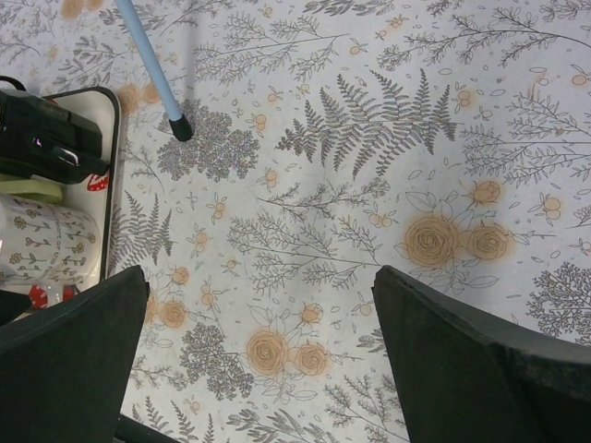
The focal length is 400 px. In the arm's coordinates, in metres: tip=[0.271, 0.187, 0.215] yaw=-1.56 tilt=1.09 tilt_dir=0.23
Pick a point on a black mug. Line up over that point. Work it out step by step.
Black mug: at (33, 137)
Going straight down, the gripper lands at: (357, 285)
Gap right in the picture ≈ -0.291 m
Gap up in the picture ≈ 0.144 m
Picture right, in the arm's axes = (cos(yaw), sin(yaw)) = (cos(-1.56), sin(-1.56)) = (0.011, -1.000)
Picture up, in the arm's axes = (-sin(yaw), cos(yaw)) = (1.000, 0.011)
Move = gap right × picture right + gap up × picture up = -0.291 × (0.011, -1.000) + 0.144 × (1.000, 0.011) = (0.141, 0.293) m
Target = tip + move = (0.271, 0.187) + (0.141, 0.293) = (0.412, 0.480) m
Length of the move = √(0.141² + 0.293²) = 0.325 m
Lined up before the move (within 0.02 m)? 0.325 ≥ 0.02, so no
